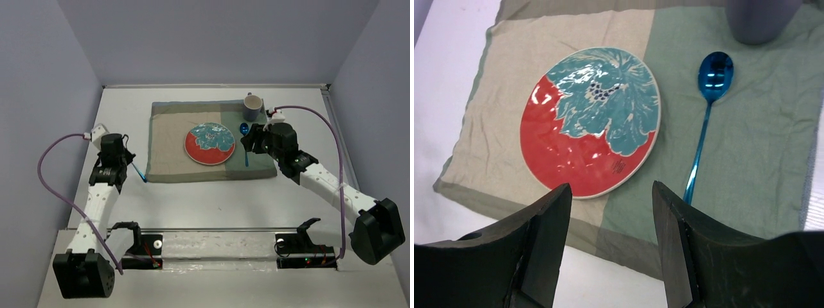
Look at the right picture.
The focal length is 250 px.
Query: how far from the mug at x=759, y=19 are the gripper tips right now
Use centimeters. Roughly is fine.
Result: 24 cm
